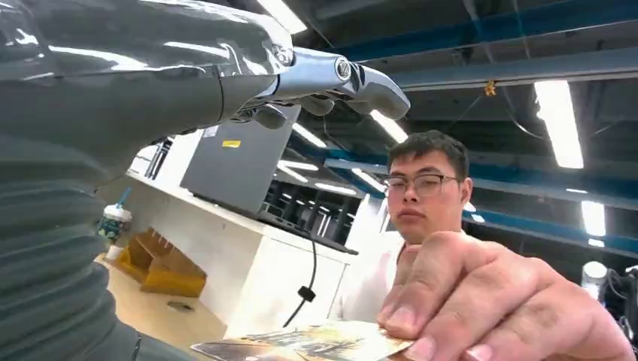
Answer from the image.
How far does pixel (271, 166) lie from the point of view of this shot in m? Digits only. 0.499
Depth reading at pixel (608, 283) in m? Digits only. 1.385
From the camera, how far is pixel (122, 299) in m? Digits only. 0.642
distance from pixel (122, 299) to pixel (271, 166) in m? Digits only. 0.440
